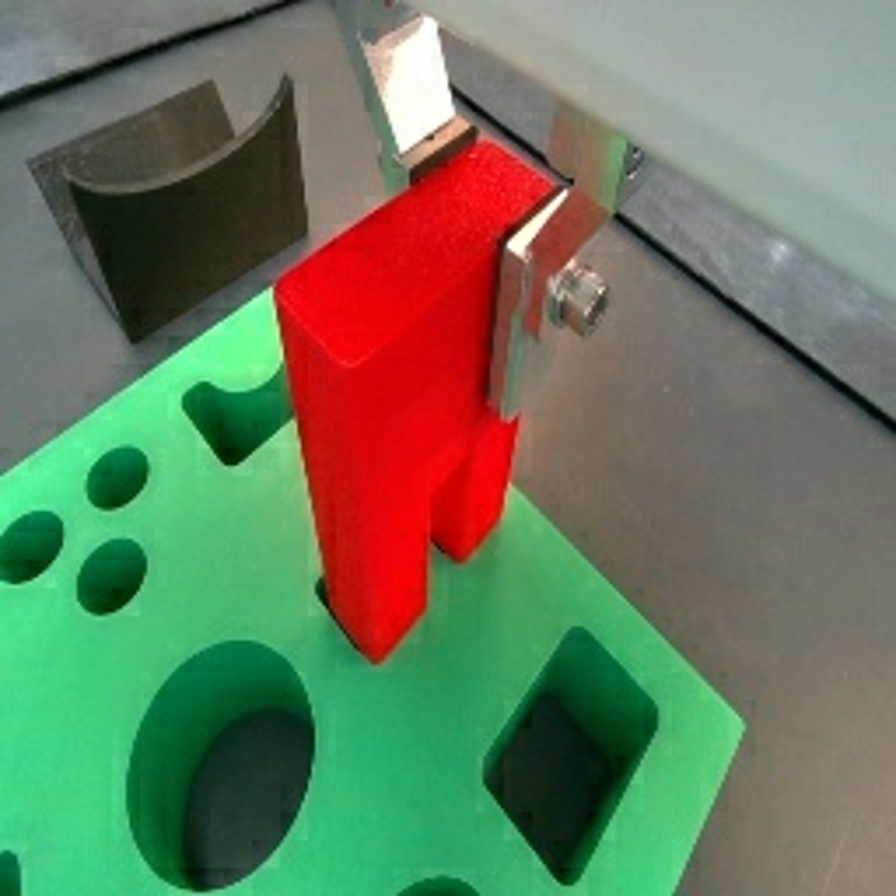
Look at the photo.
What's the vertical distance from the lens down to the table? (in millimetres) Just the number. 220
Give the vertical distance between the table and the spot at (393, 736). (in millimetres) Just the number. 51
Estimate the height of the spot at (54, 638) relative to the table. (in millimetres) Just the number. 51
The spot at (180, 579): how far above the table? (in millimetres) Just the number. 50
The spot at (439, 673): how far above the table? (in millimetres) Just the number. 51
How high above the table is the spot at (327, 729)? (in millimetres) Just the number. 51
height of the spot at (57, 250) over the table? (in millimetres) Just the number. 0
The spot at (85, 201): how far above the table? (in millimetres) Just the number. 66
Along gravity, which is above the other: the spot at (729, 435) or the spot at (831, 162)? spot at (831, 162)
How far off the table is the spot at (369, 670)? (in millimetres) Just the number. 50
